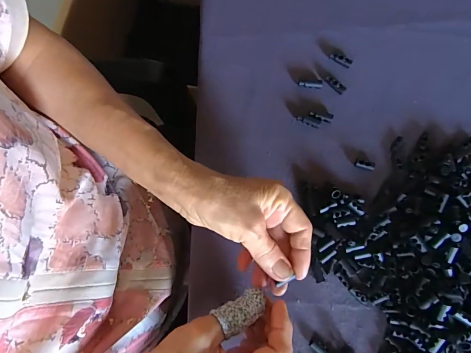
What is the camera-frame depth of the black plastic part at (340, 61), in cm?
36.1
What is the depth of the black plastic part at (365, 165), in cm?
34.3
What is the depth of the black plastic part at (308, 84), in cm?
36.4
